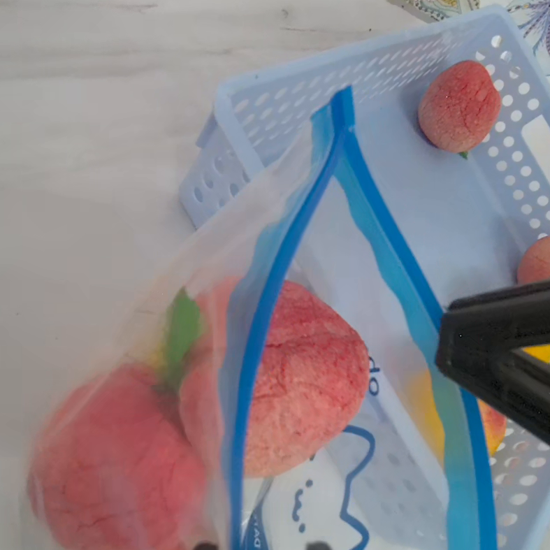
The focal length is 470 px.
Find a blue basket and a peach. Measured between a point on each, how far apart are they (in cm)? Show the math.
Blue basket: at (475, 208), depth ≈ 42.6 cm
Peach: at (461, 100), depth ≈ 37.5 cm
Gap in the image plane ≈ 7.8 cm
Depth gap = 42.6 − 37.5 = 5.1 cm
Distance = √(gap in the image plane² + depth gap²) = √(7.8² + 5.1²) = 9.3 cm
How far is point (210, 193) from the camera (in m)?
0.241
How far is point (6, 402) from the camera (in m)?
0.204
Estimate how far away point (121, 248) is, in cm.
25.0
